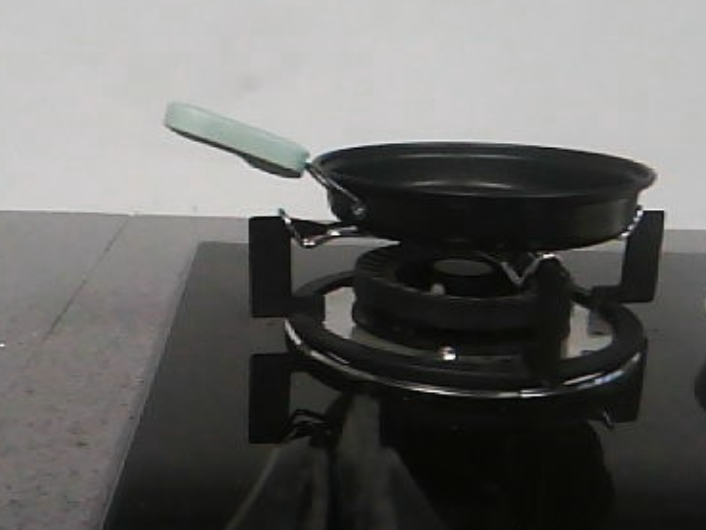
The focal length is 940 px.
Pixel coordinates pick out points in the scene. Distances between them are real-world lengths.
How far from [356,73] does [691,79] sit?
0.836 feet

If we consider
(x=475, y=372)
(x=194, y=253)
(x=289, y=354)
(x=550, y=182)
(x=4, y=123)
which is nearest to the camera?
(x=475, y=372)

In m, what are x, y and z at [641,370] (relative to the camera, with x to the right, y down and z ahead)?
(0.135, 0.049, 0.440)

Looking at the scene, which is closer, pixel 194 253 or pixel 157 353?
pixel 157 353

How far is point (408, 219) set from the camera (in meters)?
0.38

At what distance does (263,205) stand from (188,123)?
36.7 centimetres

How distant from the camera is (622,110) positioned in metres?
0.73

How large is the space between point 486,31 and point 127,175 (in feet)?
0.95

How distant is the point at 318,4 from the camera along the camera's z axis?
0.69 m

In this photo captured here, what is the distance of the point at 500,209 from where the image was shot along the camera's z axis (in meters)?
0.37

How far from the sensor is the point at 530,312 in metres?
0.41

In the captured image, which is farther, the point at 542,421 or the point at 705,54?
the point at 705,54

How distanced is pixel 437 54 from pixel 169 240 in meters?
0.24

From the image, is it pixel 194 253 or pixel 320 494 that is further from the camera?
pixel 194 253

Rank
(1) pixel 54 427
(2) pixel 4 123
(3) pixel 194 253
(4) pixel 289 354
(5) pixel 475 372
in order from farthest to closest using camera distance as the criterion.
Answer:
(2) pixel 4 123 > (3) pixel 194 253 > (4) pixel 289 354 > (5) pixel 475 372 > (1) pixel 54 427

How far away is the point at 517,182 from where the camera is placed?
20.06 inches

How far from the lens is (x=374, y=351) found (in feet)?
1.35

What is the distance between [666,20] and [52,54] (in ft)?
1.48

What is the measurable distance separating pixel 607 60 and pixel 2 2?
1.446 feet

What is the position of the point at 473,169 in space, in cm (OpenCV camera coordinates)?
(6.6, -5.2, 51.5)

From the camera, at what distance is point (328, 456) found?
0.12 m

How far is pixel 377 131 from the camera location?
0.72 metres

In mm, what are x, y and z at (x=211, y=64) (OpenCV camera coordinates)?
(-104, -147, 693)
